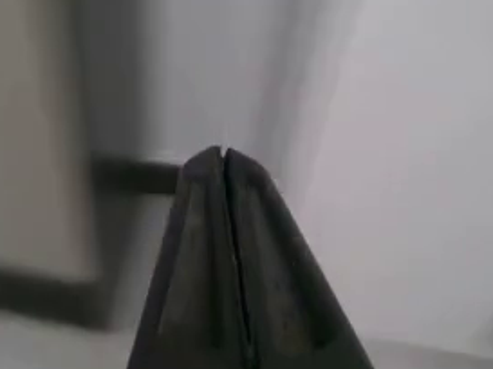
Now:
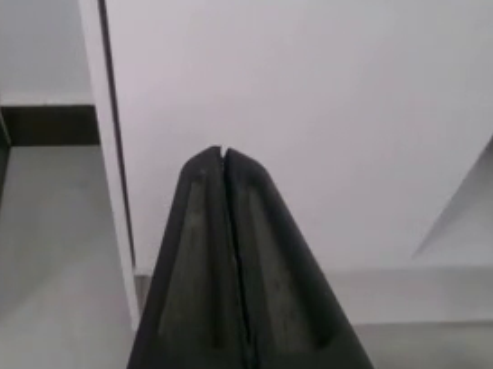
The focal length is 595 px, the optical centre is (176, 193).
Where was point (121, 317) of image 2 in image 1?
out of view
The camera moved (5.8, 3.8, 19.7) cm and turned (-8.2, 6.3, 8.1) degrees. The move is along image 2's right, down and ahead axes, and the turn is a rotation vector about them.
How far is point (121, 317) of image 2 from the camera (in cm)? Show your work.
Same point in image 1: out of view, so can't triangulate
Estimated depth: about 60.8 cm
